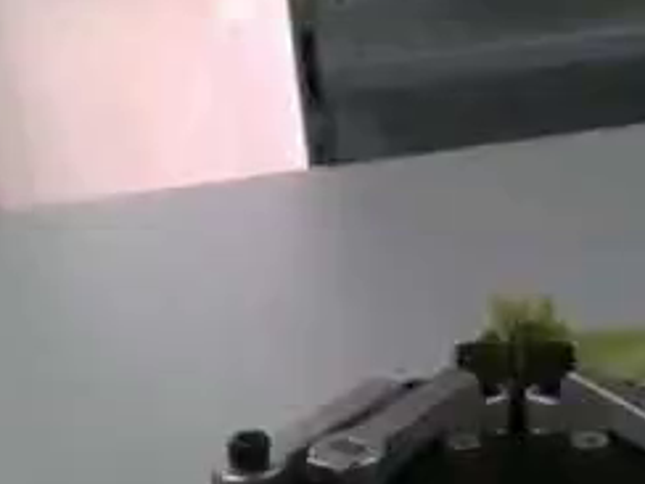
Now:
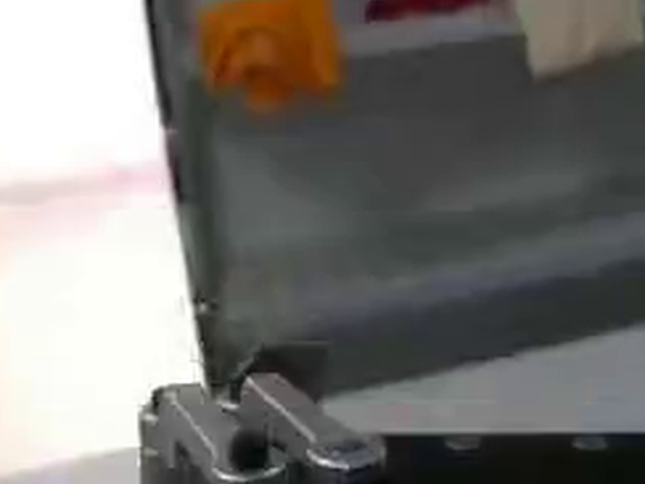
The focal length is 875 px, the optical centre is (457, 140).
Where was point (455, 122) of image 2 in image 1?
out of view
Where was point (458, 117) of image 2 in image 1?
out of view
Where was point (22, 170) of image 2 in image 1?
out of view
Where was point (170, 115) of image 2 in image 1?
out of view
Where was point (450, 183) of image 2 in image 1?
out of view
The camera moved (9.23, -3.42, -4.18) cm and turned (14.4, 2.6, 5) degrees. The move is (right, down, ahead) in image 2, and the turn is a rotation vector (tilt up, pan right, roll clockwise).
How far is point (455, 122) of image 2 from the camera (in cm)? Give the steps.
Same point in image 1: out of view, so can't triangulate
Depth by eye: about 161.5 cm
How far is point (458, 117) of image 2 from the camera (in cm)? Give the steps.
Same point in image 1: out of view, so can't triangulate
Depth by eye: about 161.6 cm
